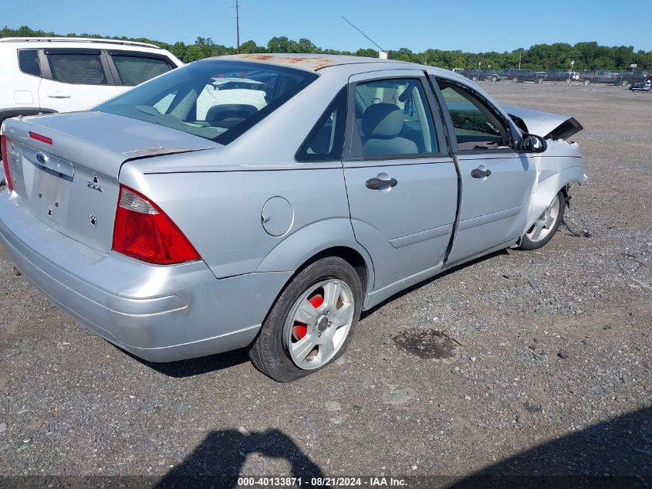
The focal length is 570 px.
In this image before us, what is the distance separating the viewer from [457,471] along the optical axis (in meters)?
2.62

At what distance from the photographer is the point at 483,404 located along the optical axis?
10.2ft

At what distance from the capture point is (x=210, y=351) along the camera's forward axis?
277 centimetres

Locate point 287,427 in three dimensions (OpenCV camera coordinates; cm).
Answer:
(-19, 91, 285)

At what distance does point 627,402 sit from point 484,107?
7.62ft

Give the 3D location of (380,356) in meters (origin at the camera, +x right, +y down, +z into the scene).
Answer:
(0.34, 0.69, 3.54)

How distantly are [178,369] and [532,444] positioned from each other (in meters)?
1.95

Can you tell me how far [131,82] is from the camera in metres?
8.23

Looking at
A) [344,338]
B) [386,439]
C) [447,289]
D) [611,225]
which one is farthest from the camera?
[611,225]

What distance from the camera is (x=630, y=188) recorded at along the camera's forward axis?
8422 millimetres

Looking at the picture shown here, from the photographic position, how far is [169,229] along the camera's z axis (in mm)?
2412

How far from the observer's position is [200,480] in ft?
8.20

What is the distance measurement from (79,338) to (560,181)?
4.17m

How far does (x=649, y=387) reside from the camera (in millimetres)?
3320

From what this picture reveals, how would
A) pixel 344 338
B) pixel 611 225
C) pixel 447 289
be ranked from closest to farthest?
pixel 344 338 < pixel 447 289 < pixel 611 225

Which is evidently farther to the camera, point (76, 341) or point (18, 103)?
point (18, 103)

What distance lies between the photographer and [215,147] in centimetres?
268

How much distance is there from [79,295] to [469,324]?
8.47 feet

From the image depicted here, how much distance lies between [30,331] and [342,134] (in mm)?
2332

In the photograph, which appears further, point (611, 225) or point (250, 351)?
point (611, 225)

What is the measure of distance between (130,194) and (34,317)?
6.27 feet

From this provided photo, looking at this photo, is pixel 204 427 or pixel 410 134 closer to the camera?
pixel 204 427

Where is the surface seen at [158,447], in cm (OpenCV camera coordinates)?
(-78, 95, 268)
